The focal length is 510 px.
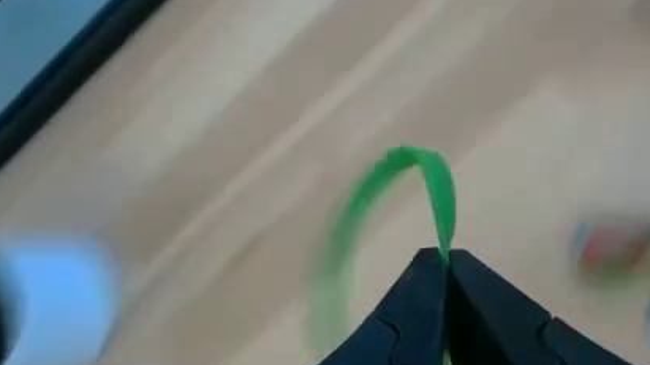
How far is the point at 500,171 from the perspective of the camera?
30.5 cm

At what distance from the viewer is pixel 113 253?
39.1 cm

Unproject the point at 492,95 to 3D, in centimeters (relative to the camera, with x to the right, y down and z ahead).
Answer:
(10.5, -5.5, 31.2)

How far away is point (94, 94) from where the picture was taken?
1.360ft

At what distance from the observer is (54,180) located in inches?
16.41

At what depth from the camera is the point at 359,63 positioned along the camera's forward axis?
0.345m

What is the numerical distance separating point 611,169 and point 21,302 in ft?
1.185

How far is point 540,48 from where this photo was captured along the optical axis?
0.306 m

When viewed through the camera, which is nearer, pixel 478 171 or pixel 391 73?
pixel 478 171

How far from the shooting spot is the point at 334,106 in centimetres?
34.7

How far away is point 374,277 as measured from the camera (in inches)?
12.76

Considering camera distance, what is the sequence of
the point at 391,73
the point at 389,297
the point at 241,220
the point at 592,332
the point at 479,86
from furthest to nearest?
1. the point at 241,220
2. the point at 391,73
3. the point at 479,86
4. the point at 592,332
5. the point at 389,297

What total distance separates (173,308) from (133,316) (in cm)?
3.3

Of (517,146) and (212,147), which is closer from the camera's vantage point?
(517,146)

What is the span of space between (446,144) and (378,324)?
0.261m

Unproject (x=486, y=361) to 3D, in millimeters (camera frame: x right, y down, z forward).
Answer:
(23, 25, 70)

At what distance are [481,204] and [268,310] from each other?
0.156 metres

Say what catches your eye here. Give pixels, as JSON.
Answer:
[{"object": "green band", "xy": [442, 196]}]
